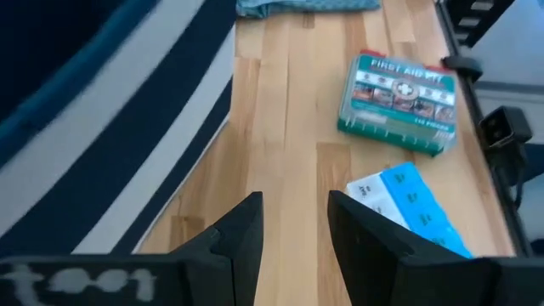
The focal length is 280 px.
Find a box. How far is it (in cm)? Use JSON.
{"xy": [398, 102], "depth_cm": 35.4}
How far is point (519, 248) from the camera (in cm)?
32.2
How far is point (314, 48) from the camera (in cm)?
46.2
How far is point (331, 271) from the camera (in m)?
0.30
